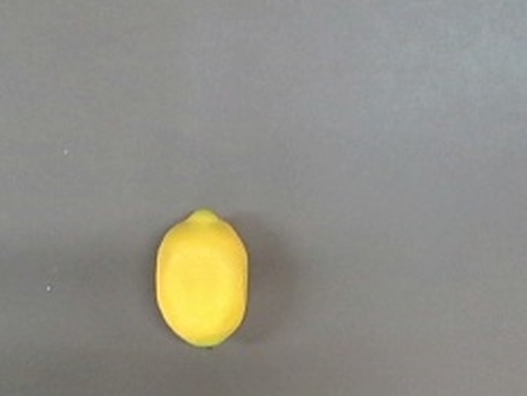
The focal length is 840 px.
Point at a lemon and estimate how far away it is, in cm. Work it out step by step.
Location: (203, 261)
Endpoints: (201, 209), (201, 345)
Span in pixels = 345 − 209 = 136 px
True span ≈ 8.9 cm
Distance from the camera = focal length × true span / span in pixels = 840 × 8.9 / 136 = 55.0 cm
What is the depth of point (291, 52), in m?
0.57
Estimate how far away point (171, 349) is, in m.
0.59
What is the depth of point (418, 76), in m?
0.57
